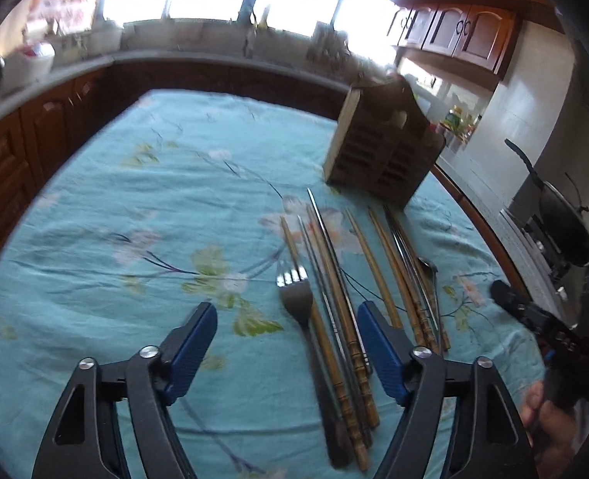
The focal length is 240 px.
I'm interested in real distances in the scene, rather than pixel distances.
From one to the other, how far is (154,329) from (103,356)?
0.044m

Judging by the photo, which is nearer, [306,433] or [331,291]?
[306,433]

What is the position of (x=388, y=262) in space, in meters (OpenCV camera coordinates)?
(0.105, 0.025, 0.254)

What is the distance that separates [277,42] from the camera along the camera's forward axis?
4.152 ft

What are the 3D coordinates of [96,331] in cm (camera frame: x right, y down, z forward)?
(-13.1, 6.1, 10.9)

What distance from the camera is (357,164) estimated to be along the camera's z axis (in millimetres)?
312

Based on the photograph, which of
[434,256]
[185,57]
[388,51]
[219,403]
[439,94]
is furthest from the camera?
[388,51]

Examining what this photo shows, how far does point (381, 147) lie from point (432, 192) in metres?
0.276

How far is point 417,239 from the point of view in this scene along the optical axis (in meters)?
0.311

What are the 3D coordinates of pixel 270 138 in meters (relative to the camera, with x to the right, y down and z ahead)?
(-0.040, -0.175, 0.387)

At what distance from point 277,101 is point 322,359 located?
1302 millimetres

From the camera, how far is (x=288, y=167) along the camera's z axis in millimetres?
331

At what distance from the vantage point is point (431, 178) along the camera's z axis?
556mm

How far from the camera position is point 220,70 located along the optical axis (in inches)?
38.06

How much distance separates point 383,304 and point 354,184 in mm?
189

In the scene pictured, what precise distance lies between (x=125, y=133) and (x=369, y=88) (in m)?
0.374

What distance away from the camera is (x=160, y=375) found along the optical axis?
61 millimetres

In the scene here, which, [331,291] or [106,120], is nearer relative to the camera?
[331,291]

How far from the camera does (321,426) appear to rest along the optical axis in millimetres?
119

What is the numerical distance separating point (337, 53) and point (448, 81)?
2.522 feet

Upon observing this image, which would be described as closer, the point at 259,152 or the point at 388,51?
the point at 259,152

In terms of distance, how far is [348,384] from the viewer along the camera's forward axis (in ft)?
0.473

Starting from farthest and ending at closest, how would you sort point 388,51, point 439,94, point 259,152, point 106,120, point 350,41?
point 388,51 > point 350,41 > point 439,94 > point 106,120 > point 259,152
